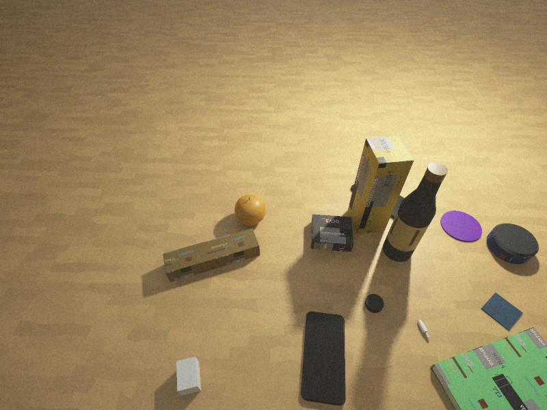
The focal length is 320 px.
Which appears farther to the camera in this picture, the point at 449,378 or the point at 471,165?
the point at 471,165

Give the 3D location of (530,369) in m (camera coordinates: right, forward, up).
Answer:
(0.407, 0.506, -0.261)

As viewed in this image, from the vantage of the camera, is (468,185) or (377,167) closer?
(377,167)

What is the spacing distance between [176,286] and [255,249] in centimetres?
17.0

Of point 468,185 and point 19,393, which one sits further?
point 468,185

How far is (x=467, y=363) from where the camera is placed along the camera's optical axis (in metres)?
0.513

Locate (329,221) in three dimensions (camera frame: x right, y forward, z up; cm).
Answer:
(12.3, 69.6, -3.5)

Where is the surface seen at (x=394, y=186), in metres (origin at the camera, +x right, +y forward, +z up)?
(0.229, 0.602, 0.034)

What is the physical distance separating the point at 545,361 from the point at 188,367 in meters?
0.573

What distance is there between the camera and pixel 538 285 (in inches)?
24.45

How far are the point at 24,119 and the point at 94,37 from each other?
2.127 feet

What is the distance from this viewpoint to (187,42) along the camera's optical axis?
1.404 metres

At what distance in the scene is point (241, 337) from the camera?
562mm

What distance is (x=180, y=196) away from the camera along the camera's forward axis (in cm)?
78.8

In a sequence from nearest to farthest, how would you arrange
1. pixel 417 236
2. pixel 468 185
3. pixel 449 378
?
pixel 449 378, pixel 417 236, pixel 468 185

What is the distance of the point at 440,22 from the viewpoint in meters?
1.521

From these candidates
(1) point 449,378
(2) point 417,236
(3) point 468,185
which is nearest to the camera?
(1) point 449,378

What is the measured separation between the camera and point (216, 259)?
24.75 inches

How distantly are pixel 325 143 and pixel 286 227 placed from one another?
325mm

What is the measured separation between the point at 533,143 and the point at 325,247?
729 millimetres

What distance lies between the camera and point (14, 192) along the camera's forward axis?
80.3 cm

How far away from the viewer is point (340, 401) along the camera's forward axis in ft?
1.602

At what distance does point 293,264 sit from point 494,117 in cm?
83.1
